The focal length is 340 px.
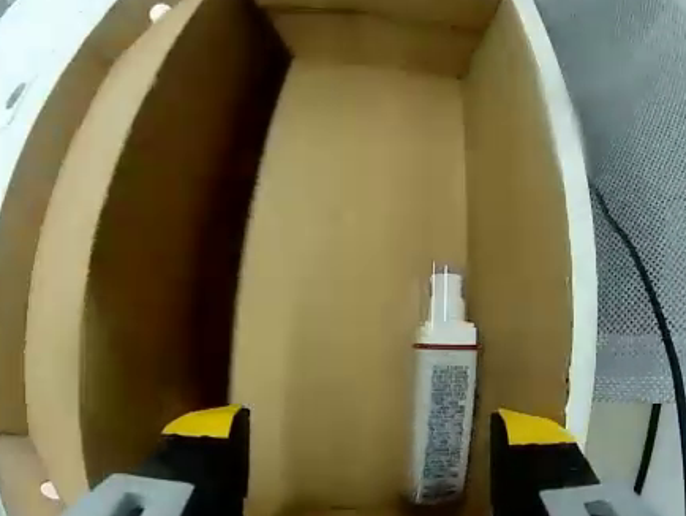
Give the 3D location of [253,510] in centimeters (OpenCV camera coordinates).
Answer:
(-5.4, 14.1, 14.4)

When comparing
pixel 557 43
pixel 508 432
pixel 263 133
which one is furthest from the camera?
pixel 557 43

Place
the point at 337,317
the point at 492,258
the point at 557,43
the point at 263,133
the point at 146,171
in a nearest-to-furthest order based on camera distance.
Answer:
1. the point at 146,171
2. the point at 492,258
3. the point at 337,317
4. the point at 263,133
5. the point at 557,43

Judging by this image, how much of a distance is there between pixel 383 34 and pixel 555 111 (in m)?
0.13

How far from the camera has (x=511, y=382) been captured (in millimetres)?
114

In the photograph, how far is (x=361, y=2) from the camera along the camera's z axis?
0.15 meters

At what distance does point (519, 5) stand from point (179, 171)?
18.6 centimetres

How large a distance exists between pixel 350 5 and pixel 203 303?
0.18m

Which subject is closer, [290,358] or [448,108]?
[290,358]

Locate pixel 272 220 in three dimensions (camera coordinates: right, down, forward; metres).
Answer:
(-0.039, -0.020, 0.181)

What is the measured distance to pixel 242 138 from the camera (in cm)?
18.4

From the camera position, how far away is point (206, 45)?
5.05 inches

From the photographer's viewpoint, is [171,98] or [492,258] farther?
[492,258]

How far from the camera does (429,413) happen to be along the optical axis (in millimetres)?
134

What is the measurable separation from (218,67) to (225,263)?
0.345 feet

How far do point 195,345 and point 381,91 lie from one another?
19.0 centimetres

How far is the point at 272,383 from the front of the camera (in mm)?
162

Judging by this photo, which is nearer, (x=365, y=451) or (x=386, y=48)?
(x=365, y=451)

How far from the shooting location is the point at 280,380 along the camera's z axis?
0.532 feet

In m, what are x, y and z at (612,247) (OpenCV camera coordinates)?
(0.204, -0.008, 0.193)

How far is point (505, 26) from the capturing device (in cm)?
13.3

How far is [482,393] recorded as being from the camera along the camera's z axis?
0.14m

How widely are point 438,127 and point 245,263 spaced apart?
0.475 feet
